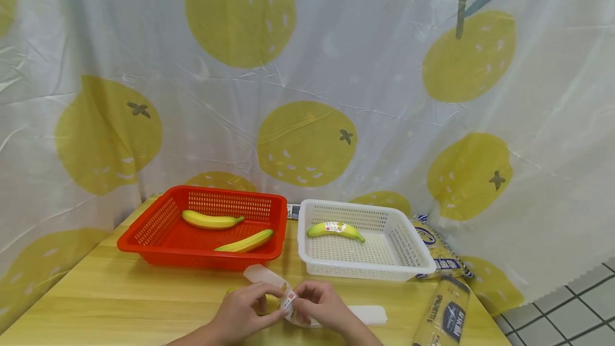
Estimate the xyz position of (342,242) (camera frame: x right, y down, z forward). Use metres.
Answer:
(0.090, 0.242, 0.718)

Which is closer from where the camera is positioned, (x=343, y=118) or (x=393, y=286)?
(x=393, y=286)

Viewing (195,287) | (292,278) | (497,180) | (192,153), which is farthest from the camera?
(192,153)

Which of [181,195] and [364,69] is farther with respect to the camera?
[181,195]

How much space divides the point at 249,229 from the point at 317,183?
29.0 cm

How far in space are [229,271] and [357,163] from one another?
0.52 meters

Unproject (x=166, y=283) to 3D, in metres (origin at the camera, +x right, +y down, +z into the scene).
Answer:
(-0.331, 0.274, 0.508)

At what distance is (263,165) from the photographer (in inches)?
29.69

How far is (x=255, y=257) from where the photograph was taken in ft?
1.71

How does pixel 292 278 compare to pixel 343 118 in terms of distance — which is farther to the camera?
pixel 343 118

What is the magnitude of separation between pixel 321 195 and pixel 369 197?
182 millimetres

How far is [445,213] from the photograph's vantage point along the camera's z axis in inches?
30.81

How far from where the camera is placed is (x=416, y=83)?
2.135 ft

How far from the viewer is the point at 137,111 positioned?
2.052 ft

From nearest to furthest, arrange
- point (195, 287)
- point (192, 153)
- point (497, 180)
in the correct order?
point (195, 287), point (497, 180), point (192, 153)

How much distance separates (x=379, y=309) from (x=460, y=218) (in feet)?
1.39

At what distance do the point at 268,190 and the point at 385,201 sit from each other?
44.1 centimetres

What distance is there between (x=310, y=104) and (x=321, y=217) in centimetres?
40.5

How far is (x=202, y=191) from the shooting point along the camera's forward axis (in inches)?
28.06

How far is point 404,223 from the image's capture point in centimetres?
72.0

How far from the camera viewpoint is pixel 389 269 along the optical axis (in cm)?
58.2

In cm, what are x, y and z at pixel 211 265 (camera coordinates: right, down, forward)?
(-24.2, 24.2, 53.4)

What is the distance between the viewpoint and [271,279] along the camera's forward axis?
0.48 meters
